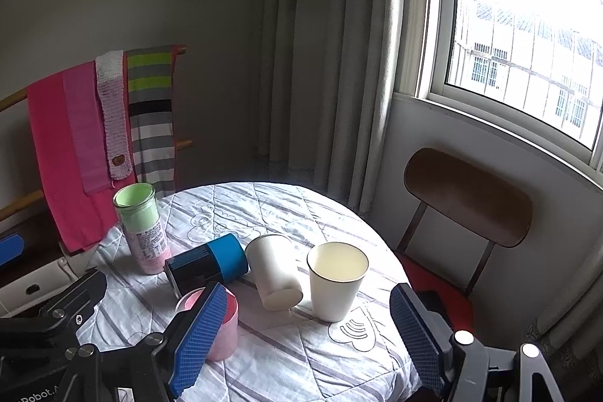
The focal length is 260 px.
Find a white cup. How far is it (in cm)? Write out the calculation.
Position in the image: (338, 266)
Edges: (335, 241), (343, 317)
Size in the image = sqrt((343 - 335)**2 + (317 - 241)**2) = 76 px
True size ~ 9.5 cm
Distance from the camera = focal length * true size / size in the image = 260 * 9.5 / 76 = 32.5 cm
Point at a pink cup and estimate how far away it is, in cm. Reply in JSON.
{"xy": [223, 346], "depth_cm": 24.5}
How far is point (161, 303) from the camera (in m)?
0.307
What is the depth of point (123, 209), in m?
0.280
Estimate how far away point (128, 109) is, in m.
0.813
